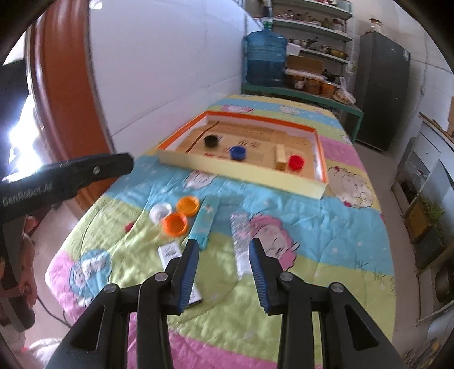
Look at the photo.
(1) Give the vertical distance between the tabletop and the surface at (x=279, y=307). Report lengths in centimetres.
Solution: Measured up from the tabletop, the surface at (x=279, y=307) is at 10.6 centimeters.
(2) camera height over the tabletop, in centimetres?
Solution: The lens's height over the tabletop is 18.5 centimeters.
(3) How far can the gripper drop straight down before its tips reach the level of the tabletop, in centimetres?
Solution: The fingertips are 6.6 centimeters off the tabletop.
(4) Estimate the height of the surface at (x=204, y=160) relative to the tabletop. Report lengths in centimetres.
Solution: Measured up from the tabletop, the surface at (x=204, y=160) is at 2.6 centimeters.
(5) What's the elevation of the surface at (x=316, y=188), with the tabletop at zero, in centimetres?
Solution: Measured up from the tabletop, the surface at (x=316, y=188) is at 2.1 centimeters.
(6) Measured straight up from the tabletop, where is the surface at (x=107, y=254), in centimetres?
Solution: The surface at (x=107, y=254) is 0.0 centimeters above the tabletop.
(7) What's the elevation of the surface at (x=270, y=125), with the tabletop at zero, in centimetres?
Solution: Relative to the tabletop, the height of the surface at (x=270, y=125) is 1.5 centimeters.
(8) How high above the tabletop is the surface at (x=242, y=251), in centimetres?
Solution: Relative to the tabletop, the height of the surface at (x=242, y=251) is 1.7 centimeters.
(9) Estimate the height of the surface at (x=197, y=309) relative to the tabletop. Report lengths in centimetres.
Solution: Relative to the tabletop, the height of the surface at (x=197, y=309) is 0.0 centimeters.
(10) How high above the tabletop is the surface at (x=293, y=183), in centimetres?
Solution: Relative to the tabletop, the height of the surface at (x=293, y=183) is 2.0 centimeters.
